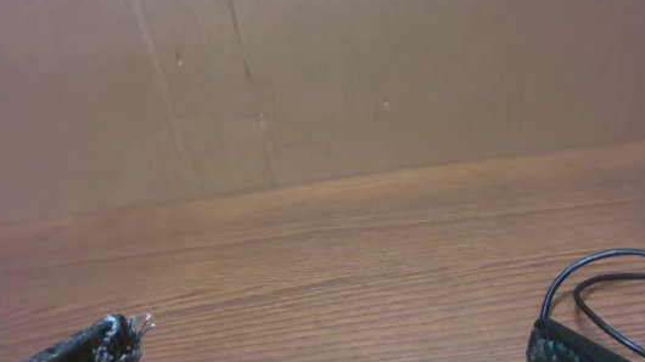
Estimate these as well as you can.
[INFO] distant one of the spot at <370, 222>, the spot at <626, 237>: the spot at <370, 222>
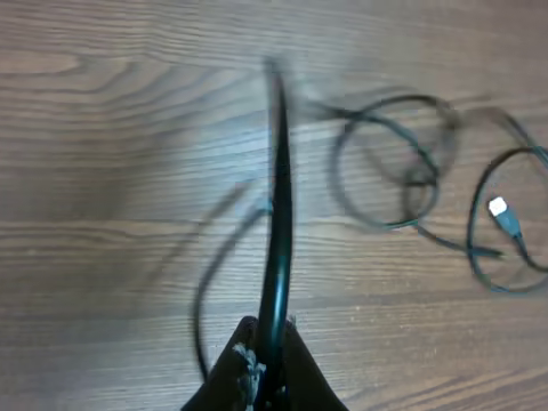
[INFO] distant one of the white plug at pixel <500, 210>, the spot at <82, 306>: the white plug at pixel <500, 210>
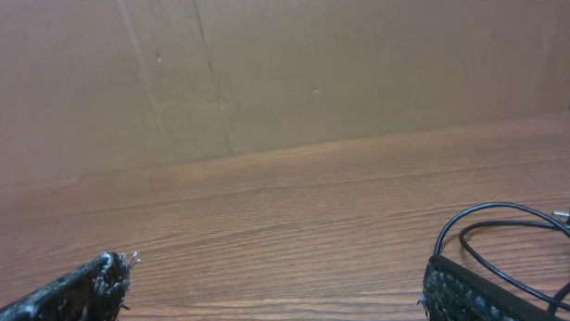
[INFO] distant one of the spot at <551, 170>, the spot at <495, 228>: the spot at <551, 170>
